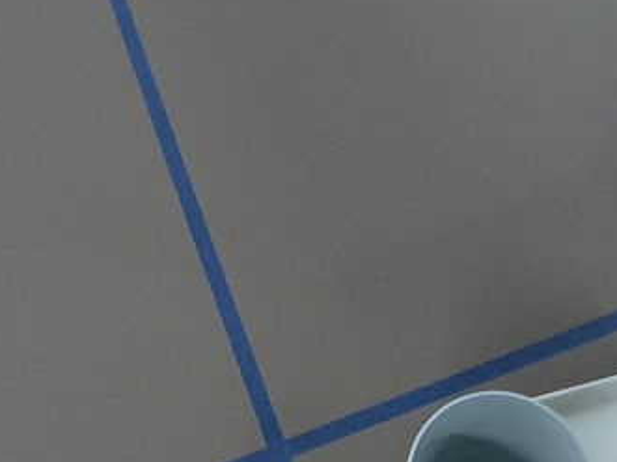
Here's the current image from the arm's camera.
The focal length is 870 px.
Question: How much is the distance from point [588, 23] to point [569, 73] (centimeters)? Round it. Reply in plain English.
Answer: I get 4 centimetres.

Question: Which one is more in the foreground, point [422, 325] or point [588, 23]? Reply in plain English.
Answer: It's point [422, 325].

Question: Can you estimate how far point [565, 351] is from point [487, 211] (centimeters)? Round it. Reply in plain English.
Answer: Estimated: 9 centimetres.

